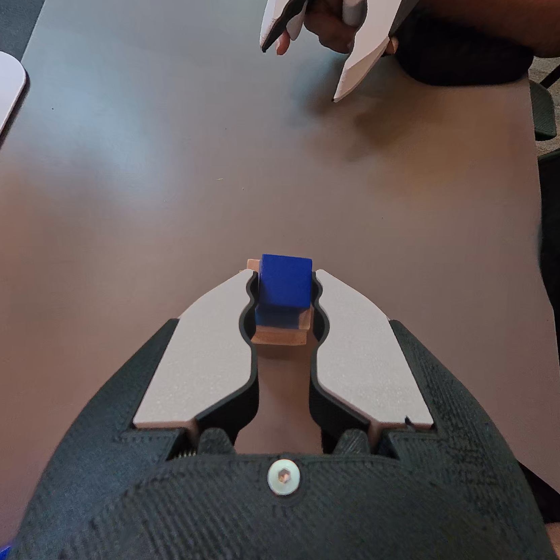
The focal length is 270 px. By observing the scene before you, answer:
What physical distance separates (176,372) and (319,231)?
0.715 feet

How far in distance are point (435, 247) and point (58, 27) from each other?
44.1 cm

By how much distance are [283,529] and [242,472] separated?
11mm

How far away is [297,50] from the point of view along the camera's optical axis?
1.056 feet

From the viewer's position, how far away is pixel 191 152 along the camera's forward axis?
10.71 inches

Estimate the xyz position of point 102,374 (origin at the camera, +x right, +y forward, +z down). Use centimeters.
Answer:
(-13.9, 21.3, 7.4)

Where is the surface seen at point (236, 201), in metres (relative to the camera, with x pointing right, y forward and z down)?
(-0.042, 0.265, -0.075)

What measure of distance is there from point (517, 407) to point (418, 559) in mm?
301

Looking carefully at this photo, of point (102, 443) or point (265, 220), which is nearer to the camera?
point (102, 443)

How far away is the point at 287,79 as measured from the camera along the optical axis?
0.309m

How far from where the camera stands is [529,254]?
292mm

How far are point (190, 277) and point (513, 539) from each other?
235mm

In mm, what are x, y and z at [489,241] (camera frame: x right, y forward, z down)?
(225, 289, -41)

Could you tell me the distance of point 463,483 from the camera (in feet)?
0.166

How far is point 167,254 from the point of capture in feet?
0.799

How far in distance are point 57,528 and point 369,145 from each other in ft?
1.134

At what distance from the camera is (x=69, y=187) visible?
9.75 inches

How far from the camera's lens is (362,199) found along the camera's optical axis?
28.3 centimetres

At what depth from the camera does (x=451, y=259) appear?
278 mm
